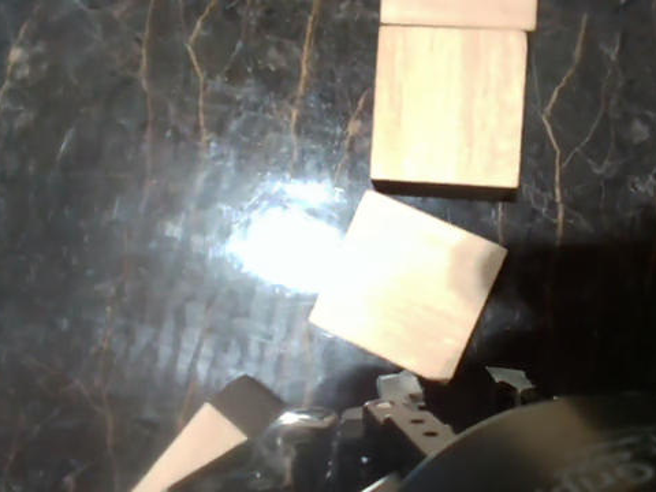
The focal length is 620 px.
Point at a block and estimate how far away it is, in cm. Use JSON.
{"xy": [406, 291], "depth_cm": 20.0}
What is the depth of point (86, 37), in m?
0.26
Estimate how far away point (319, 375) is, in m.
0.25
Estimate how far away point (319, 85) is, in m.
0.25
